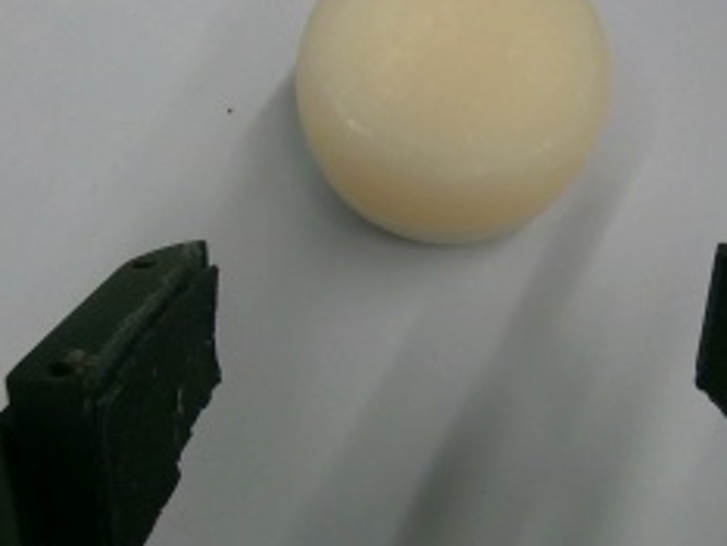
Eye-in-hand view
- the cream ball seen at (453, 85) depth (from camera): 12.8 cm
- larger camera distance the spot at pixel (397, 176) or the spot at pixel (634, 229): the spot at pixel (634, 229)
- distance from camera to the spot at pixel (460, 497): 14.5 cm
